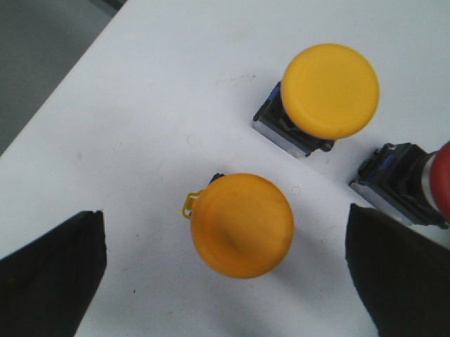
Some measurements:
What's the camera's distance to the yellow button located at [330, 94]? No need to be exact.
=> about 5 inches
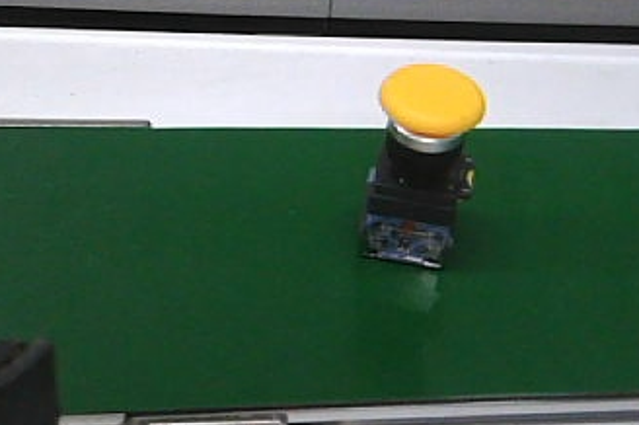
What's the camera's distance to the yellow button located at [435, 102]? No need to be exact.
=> about 13 inches
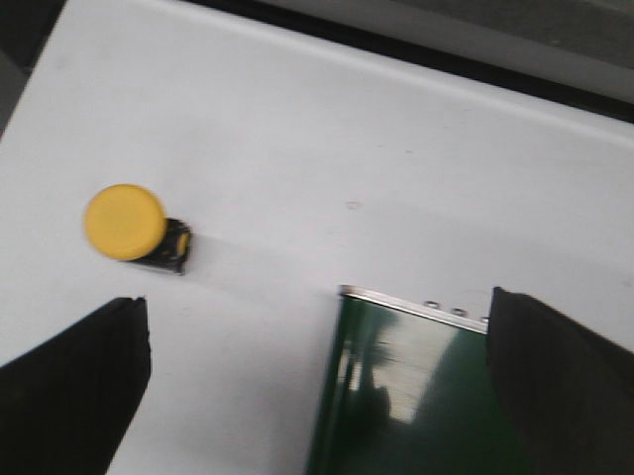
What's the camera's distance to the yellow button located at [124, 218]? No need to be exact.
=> about 9 inches
